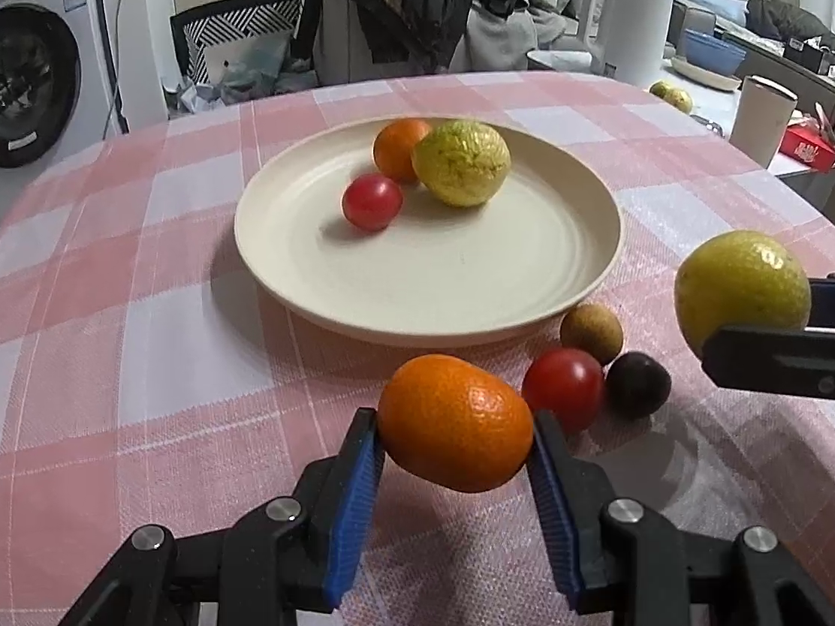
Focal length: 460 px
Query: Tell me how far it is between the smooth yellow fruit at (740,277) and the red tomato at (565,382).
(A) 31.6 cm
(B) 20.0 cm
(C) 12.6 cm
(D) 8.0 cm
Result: (D) 8.0 cm
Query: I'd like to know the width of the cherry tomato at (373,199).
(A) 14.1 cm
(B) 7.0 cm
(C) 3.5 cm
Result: (C) 3.5 cm
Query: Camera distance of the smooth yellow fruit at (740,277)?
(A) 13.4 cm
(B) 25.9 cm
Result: (A) 13.4 cm
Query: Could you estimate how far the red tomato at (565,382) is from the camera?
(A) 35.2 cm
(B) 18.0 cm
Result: (B) 18.0 cm
